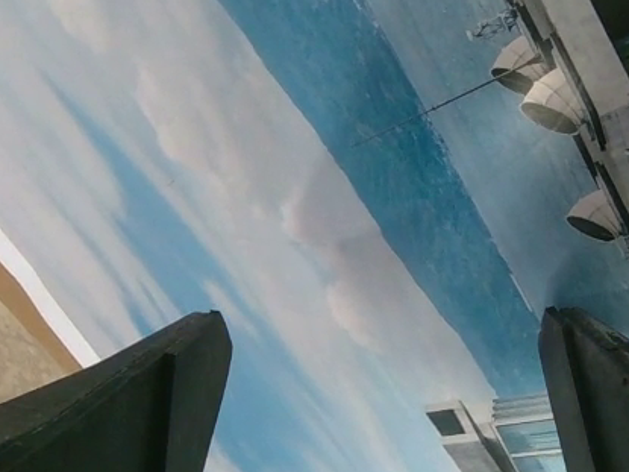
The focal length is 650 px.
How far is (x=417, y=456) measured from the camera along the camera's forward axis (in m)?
0.197

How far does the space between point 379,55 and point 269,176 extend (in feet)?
0.159

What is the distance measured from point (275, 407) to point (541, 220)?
0.121 metres

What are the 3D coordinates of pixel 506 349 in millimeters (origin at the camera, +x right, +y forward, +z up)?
(48, 159, -28)

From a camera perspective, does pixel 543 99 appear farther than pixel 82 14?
No

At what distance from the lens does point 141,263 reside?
220 mm

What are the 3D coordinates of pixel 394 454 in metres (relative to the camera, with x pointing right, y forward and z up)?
(0.025, 0.202, -0.067)

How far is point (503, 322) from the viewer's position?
0.508ft

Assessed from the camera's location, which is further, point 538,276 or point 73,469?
point 538,276

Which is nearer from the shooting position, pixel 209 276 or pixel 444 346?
pixel 444 346

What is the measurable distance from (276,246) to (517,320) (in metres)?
0.069

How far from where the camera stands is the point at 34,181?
0.751 feet

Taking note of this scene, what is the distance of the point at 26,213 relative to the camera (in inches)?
9.49

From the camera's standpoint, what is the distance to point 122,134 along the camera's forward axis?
194mm

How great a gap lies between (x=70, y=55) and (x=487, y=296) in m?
0.130

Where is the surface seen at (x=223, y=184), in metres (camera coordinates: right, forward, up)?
(-0.024, 0.182, 0.014)

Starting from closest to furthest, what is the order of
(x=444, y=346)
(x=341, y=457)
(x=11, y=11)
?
(x=444, y=346)
(x=11, y=11)
(x=341, y=457)

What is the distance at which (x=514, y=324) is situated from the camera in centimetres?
15.3

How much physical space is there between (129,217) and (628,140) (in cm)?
15.0

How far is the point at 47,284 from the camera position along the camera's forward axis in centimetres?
25.8

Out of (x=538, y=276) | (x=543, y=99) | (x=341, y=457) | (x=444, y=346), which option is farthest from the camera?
(x=341, y=457)

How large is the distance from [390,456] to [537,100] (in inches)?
4.96

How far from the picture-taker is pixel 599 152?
12.1 cm
